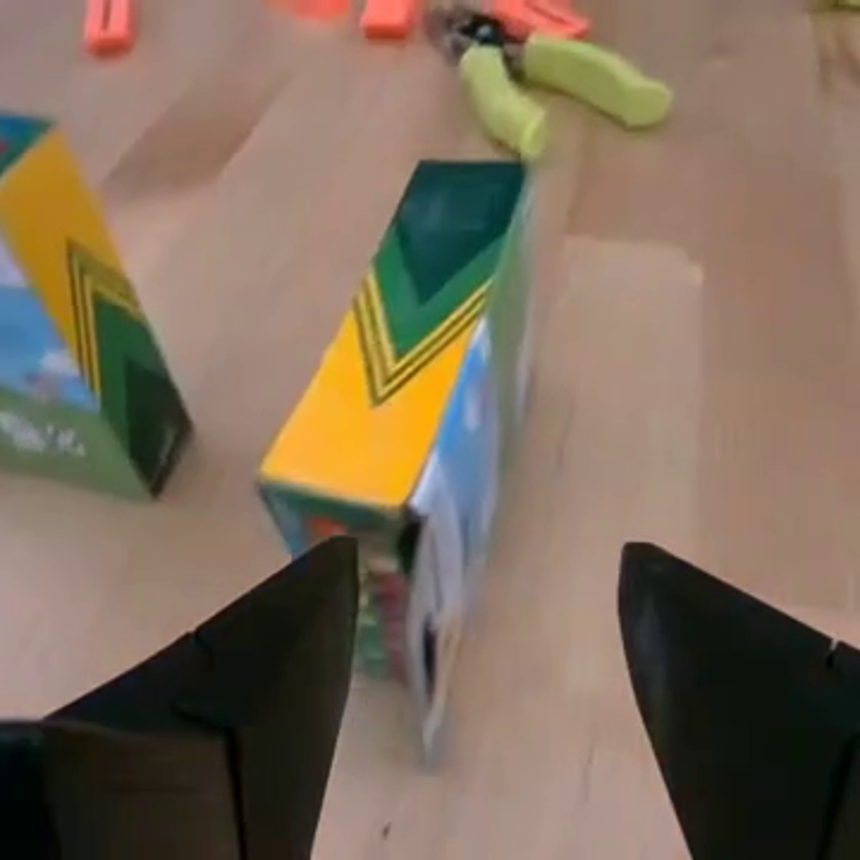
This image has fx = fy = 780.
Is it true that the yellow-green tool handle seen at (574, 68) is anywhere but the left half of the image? yes
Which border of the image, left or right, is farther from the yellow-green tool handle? left
